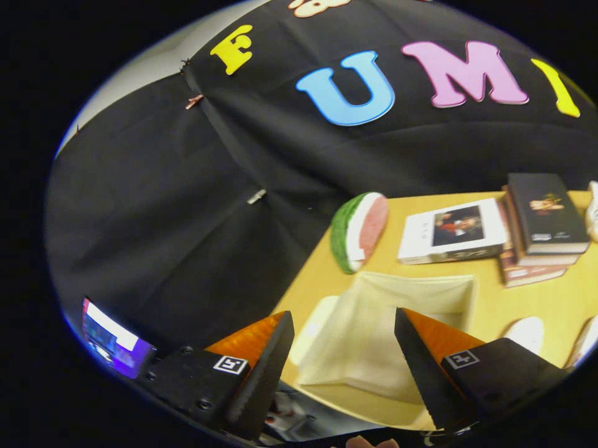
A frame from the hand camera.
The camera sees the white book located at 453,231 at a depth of 0.386 meters.
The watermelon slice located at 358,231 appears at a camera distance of 0.530 meters.
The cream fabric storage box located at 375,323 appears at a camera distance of 0.363 meters.
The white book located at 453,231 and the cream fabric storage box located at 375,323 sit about 0.311 meters from each other.
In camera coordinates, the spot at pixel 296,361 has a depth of 0.430 meters.
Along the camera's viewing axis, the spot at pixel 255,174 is 1.010 meters out.
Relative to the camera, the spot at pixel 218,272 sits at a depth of 0.867 meters.
